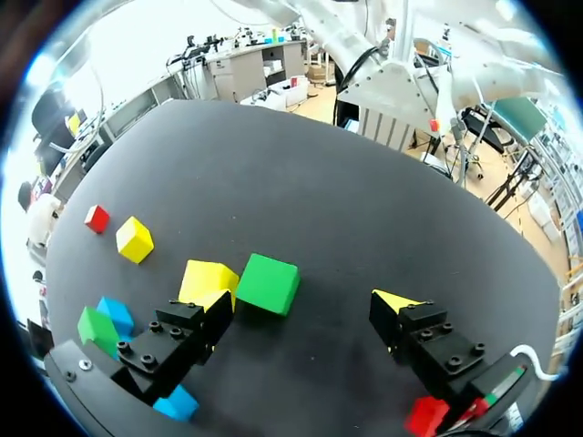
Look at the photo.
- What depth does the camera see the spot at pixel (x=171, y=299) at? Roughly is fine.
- The estimated depth of the spot at pixel (x=171, y=299) from the camera is 13 centimeters.
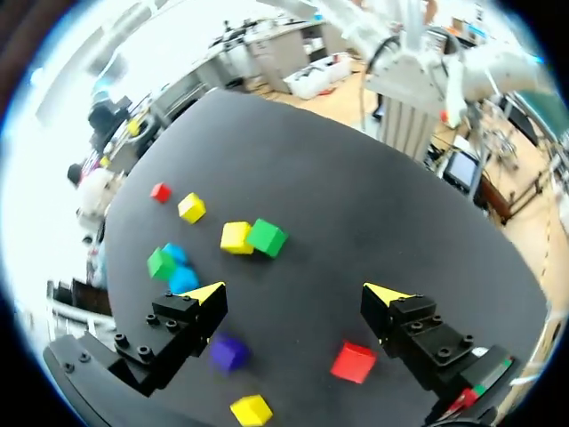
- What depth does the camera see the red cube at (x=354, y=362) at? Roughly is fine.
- The estimated depth of the red cube at (x=354, y=362) from the camera is 12 centimeters.
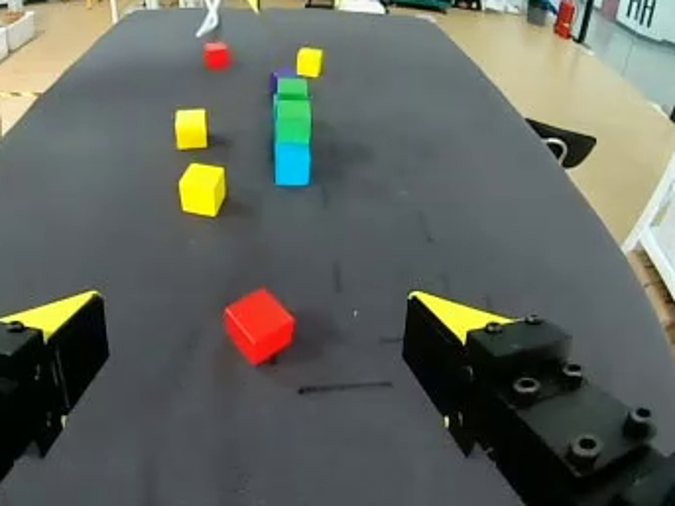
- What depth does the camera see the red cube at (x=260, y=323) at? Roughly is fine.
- The estimated depth of the red cube at (x=260, y=323) from the camera is 24 centimeters.
